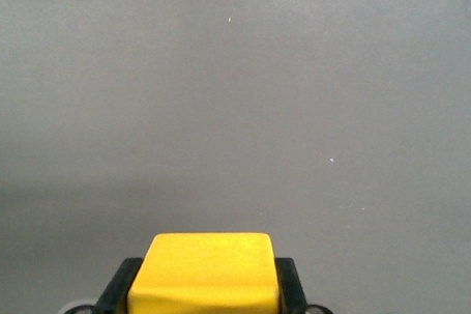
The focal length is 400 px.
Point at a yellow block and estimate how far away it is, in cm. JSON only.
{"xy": [204, 293], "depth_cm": 12.5}
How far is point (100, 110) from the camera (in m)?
0.551
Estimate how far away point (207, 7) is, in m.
0.520
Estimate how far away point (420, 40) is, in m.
0.520
